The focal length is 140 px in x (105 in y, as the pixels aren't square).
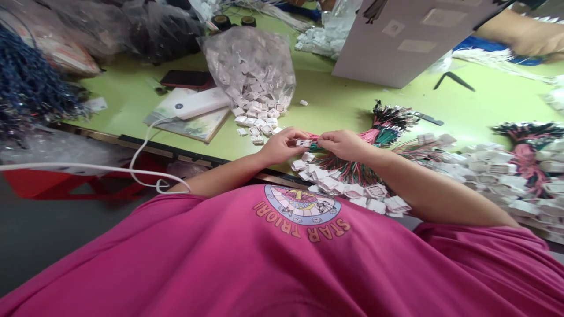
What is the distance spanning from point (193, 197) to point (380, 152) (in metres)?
0.36

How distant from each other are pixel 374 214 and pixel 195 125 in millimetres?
484

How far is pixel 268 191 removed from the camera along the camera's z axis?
23.2 centimetres

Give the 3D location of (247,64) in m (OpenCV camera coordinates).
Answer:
(-0.098, -0.332, 0.365)

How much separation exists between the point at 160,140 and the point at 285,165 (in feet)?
1.18

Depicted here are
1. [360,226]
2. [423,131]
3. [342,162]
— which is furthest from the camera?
[423,131]

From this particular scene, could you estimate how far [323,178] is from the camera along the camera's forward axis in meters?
0.27

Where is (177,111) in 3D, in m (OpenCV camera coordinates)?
(-0.279, -0.165, 0.359)

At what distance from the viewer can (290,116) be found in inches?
15.92

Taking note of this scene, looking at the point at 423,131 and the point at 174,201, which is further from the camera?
the point at 423,131

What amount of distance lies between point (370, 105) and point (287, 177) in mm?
381

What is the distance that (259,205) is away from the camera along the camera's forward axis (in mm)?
199

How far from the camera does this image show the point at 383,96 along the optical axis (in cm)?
42.7

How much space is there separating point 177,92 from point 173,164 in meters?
0.73

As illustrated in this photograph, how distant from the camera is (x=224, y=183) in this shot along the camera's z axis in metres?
0.29

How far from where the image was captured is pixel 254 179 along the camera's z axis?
356mm

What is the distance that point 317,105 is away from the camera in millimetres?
416

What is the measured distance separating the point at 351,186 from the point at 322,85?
0.41 meters

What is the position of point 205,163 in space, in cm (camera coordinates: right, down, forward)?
(-20.7, 1.4, 36.1)

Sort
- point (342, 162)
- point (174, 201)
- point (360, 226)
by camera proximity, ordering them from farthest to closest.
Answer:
point (342, 162) → point (174, 201) → point (360, 226)

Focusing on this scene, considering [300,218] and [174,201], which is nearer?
[300,218]

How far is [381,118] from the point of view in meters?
0.37

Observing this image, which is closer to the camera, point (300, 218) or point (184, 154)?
point (300, 218)
